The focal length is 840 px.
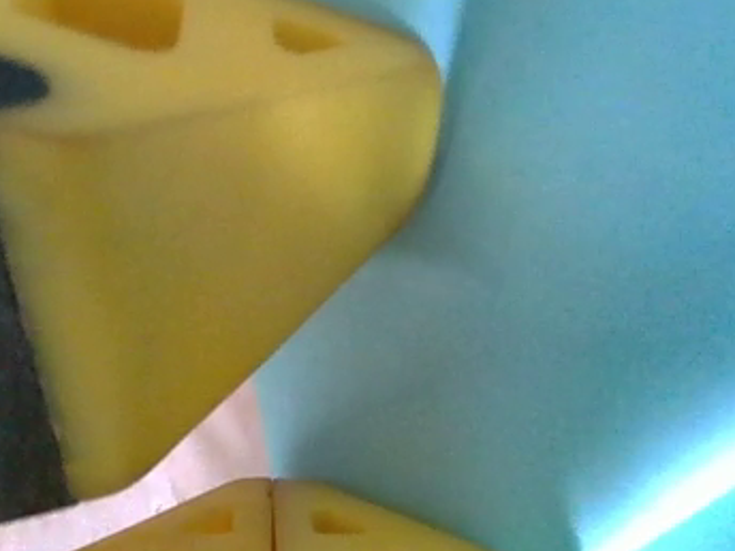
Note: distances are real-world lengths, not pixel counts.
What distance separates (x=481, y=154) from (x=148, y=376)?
3.3 centimetres

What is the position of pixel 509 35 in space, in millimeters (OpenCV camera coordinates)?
(11, -19, 67)

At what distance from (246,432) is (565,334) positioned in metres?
0.047

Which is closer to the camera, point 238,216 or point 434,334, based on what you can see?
point 238,216

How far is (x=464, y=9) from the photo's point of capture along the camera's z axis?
6.8cm

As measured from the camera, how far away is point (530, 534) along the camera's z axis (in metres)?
0.077

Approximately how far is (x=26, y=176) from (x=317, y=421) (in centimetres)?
5.6

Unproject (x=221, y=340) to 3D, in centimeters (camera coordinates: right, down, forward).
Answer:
(-1.1, 0.5, 6.1)

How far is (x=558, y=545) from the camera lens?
76 millimetres

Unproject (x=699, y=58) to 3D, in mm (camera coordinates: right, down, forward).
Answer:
(22, -15, 59)

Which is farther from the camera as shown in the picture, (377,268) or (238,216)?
(377,268)

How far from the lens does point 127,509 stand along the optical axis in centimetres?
12.8

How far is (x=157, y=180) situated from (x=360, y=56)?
2.2 centimetres

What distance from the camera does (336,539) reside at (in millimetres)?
78

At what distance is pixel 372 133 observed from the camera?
0.064m

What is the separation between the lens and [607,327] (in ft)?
0.224

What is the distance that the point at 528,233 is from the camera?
2.78 inches

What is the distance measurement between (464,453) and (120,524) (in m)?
0.073

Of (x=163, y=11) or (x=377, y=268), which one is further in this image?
(x=377, y=268)

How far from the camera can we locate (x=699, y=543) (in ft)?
0.221
